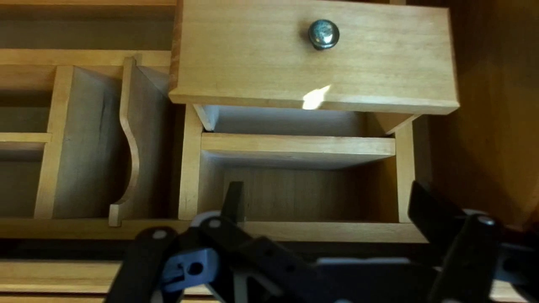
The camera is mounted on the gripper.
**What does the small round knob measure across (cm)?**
2.1

